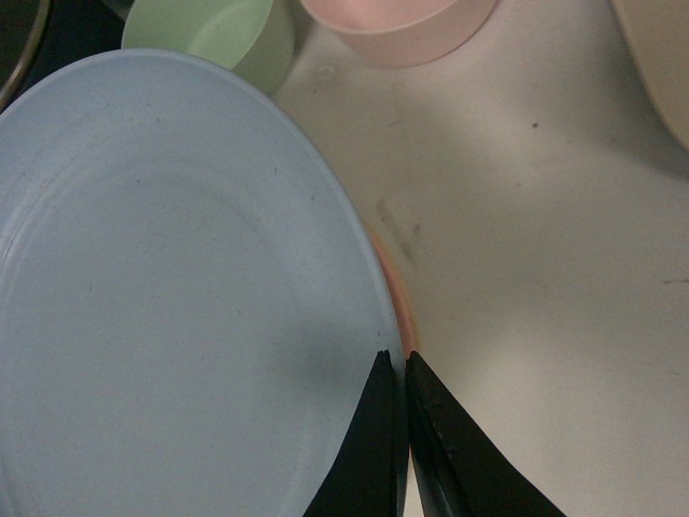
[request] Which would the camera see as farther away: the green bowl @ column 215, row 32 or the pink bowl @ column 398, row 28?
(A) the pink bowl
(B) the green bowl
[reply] B
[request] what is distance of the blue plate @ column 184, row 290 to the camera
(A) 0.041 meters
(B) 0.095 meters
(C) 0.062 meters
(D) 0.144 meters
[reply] D
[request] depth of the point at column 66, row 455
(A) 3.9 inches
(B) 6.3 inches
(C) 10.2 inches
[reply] B
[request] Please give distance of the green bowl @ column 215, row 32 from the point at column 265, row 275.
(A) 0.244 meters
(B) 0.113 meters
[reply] A
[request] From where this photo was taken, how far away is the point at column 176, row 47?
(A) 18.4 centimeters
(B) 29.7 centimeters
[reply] B
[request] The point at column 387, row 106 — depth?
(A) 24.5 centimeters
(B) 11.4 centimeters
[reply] A
